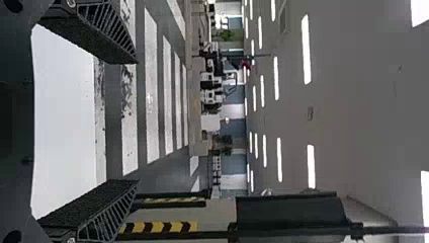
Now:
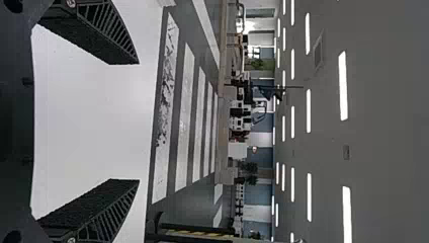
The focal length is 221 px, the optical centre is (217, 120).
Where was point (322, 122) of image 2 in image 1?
[288, 87]
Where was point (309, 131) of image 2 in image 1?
[277, 98]
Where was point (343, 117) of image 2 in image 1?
[307, 81]
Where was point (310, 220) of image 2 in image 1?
[280, 180]
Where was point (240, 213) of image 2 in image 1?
[218, 183]
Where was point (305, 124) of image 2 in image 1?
[273, 91]
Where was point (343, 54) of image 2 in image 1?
[306, 17]
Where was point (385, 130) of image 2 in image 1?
[343, 88]
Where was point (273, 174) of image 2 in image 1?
[247, 144]
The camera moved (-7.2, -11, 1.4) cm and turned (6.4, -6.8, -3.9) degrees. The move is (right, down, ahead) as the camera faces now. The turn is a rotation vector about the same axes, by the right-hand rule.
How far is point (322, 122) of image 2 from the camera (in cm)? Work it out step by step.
Match in image 1: (288, 87)
Lens distortion: small
Corrected for the turn = (288, 87) rotated by (-6.4, 6.8, 3.9) degrees = (319, 117)
Shift in y = 117 − 122 = -5 px, too small to triangulate
Depth ≈ 518.5 cm
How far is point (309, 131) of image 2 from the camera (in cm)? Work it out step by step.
Match in image 1: (277, 98)
Lens distortion: small
Corrected for the turn = (277, 98) rotated by (-6.4, 6.8, 3.9) degrees = (307, 128)
Shift in y = 128 − 131 = -3 px, too small to triangulate
Depth ≈ 630.1 cm
